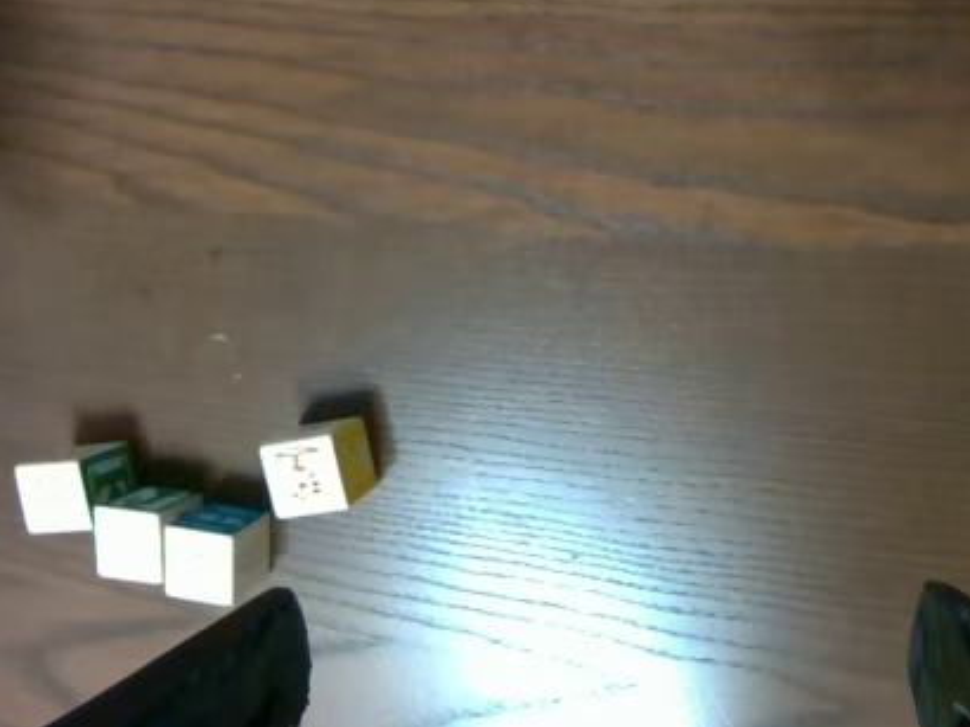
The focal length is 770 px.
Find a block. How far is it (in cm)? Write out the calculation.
Pixel: (67, 484)
Endpoints: (71, 453), (87, 529)
Size in the image = sqrt((87 - 71)**2 + (529 - 453)**2) = 78 px
Real size ~ 3.2 cm
Distance = focal length * real size / size in the image = 770 * 3.2 / 78 = 31.6 cm
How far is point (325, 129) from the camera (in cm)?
30.0
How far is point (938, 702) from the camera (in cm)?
8.7
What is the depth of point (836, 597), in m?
0.30
